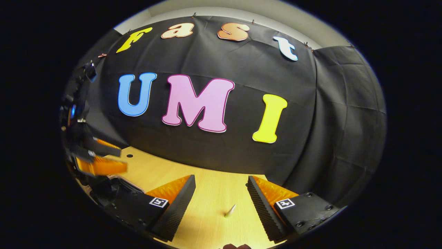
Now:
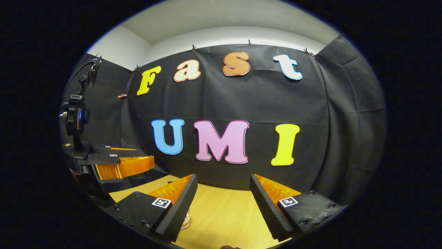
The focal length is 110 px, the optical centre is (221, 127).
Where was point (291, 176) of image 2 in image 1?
[272, 157]
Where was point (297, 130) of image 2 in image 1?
[284, 105]
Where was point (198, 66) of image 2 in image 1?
[192, 27]
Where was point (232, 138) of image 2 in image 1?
[211, 99]
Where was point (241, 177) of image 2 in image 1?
[215, 152]
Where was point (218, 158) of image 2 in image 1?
[189, 123]
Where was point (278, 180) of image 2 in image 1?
[257, 159]
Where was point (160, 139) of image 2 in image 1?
[123, 97]
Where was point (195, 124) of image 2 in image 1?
[169, 78]
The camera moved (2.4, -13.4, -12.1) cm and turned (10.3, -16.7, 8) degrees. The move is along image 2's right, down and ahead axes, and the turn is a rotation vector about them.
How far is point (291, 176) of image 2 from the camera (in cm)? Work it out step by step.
In image 1: (272, 157)
Lens distortion: too large to triangulate
Depth ≈ 57.6 cm
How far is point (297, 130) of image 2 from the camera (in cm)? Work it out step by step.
In image 1: (284, 105)
Lens distortion: too large to triangulate
Depth ≈ 56.9 cm
